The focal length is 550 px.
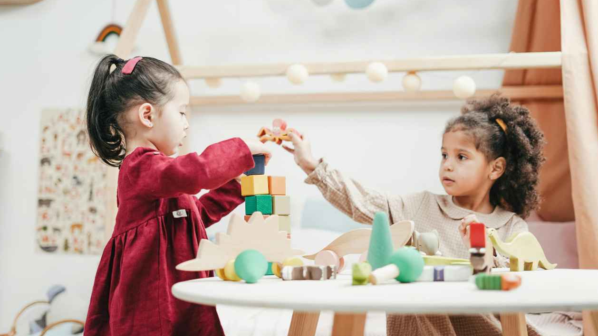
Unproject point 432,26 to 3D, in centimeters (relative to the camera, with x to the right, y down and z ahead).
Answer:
(49, -53, 203)

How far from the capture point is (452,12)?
2016 mm

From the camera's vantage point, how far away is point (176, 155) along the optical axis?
205cm

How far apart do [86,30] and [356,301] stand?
210cm

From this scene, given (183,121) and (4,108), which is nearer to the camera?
(183,121)

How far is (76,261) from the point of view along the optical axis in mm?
2188

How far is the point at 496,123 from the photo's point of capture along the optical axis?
142 centimetres

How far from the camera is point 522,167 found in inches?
55.0

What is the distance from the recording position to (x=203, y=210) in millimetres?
1074

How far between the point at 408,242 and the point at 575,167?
684 millimetres

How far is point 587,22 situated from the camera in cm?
142

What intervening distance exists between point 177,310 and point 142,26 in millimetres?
1606

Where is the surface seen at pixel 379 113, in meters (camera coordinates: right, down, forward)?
(0.30, -0.20, 2.02)

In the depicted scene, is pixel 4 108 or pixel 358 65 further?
pixel 4 108

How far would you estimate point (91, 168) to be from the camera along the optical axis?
7.13ft

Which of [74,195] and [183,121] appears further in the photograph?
[74,195]

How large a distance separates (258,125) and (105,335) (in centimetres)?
126

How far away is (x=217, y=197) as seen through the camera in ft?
3.55

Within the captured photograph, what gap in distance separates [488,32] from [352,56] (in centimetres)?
50

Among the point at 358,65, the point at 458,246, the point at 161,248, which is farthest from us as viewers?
the point at 358,65

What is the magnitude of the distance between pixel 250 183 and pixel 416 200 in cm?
65

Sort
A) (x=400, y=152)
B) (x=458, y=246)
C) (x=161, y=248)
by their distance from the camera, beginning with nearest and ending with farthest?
(x=161, y=248) < (x=458, y=246) < (x=400, y=152)

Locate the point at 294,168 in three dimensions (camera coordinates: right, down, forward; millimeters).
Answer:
(-17, 1, 2068)
